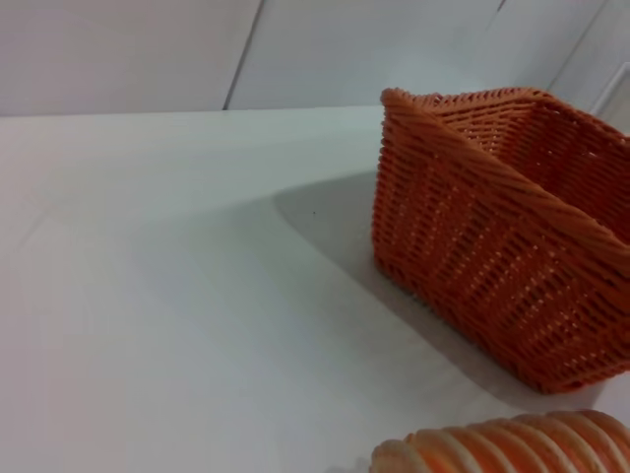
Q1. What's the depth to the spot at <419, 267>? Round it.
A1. 0.33 m

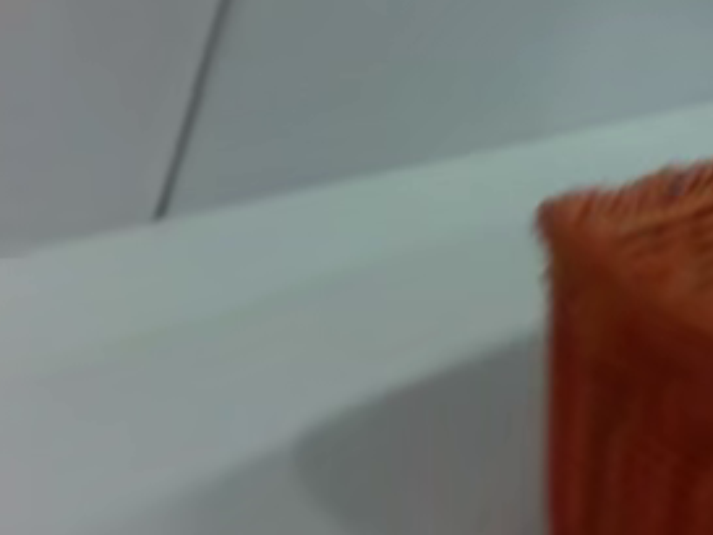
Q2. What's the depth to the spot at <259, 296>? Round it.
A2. 0.48 m

